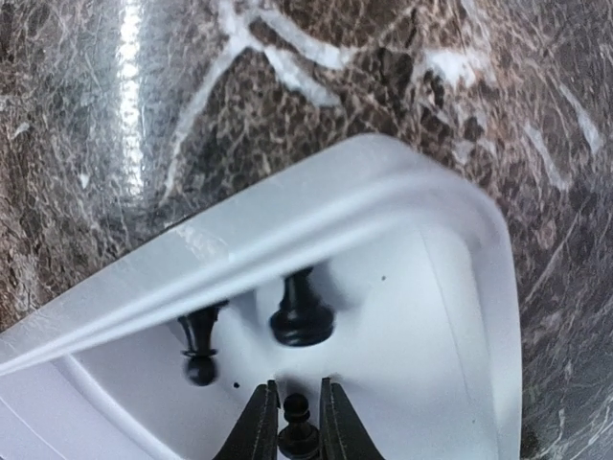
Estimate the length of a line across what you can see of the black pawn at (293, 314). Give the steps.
Physical span ≈ 1.4 cm
Edge pixels: (270, 326), (321, 301)
Span in the image = √((321 - 270)² + (326 - 301)²) = 57 px
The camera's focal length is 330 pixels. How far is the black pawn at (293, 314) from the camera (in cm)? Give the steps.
Distance = focal length × physical span / span in the image = 330 × 1.4 / 57 = 8.1 cm
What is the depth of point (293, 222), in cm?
6.9
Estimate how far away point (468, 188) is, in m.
0.072
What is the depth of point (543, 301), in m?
0.082
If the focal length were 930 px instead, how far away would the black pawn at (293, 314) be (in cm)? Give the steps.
Distance = focal length × physical span / span in the image = 930 × 1.4 / 57 = 22.8 cm
